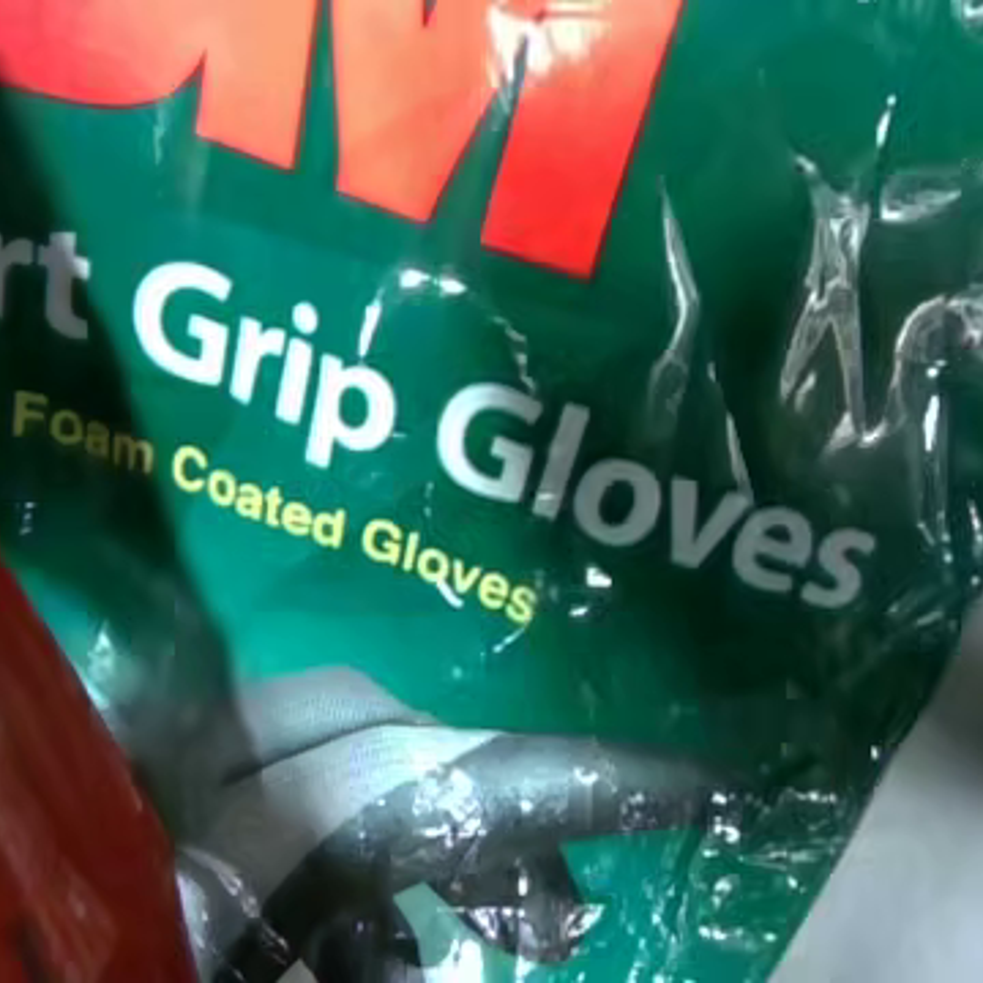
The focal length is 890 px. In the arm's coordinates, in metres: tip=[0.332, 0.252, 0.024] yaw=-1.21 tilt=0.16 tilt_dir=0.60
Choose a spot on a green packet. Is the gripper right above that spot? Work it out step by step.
Green packet: at (511, 350)
Going straight down, the gripper lands at: (605, 780)
Gap right in the image ≈ -0.011 m
Gap up in the image ≈ 0.048 m
Image right, in the arm's axes = (cos(yaw), sin(yaw)) = (cos(-1.21), sin(-1.21)) = (0.353, -0.936)
Image up, in the arm's axes = (-sin(yaw), cos(yaw)) = (0.936, 0.353)
Move = gap right · image right + gap up · image up = -0.011 · (0.353, -0.936) + 0.048 · (0.936, 0.353) = (0.041, 0.027) m
Goal = tip + move = (0.332, 0.252) + (0.041, 0.027) = (0.373, 0.279) m
Distance to move = √(0.041² + 0.027²) = 0.049 m
Lined up (within 0.02 m)? 0.049 ≥ 0.02, so no
